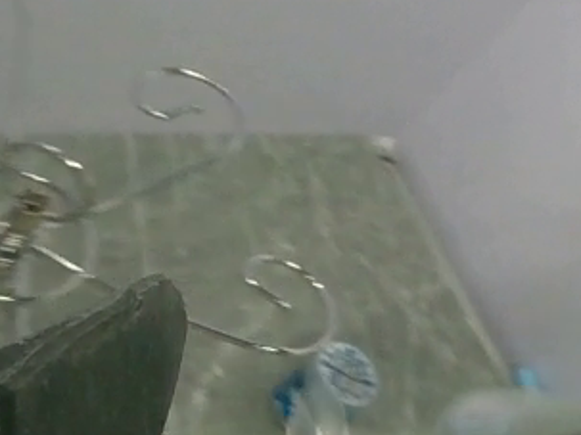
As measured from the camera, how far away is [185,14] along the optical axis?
0.722m

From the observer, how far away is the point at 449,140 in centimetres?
102.2

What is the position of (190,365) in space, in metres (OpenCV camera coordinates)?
(-0.078, 0.122, 0.718)

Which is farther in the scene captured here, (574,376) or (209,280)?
(574,376)

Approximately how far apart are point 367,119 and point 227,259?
0.975ft

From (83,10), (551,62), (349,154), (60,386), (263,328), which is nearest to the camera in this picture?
(60,386)

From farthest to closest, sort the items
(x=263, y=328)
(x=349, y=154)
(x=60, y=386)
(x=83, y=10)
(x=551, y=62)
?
(x=349, y=154) > (x=551, y=62) > (x=263, y=328) > (x=83, y=10) > (x=60, y=386)

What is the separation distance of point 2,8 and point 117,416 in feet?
1.897

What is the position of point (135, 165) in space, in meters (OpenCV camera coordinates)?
(-0.140, -0.049, 0.815)

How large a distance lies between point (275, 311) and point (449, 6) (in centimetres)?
36.8

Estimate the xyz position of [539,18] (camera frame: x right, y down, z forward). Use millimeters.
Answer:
(284, -228, 906)

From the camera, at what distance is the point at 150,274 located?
2.463ft

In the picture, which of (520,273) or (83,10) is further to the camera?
(520,273)

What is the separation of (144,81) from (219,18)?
92 millimetres

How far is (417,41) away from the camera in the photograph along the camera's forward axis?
901 millimetres

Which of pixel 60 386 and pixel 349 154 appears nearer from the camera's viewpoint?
pixel 60 386

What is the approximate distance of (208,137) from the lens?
89.2 cm

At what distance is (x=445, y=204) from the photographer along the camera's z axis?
3.386 ft

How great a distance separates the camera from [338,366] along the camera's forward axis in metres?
0.701

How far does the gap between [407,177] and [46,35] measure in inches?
20.56

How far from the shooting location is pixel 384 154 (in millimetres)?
1049

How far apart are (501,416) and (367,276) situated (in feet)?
1.444

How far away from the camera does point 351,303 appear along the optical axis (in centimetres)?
85.6
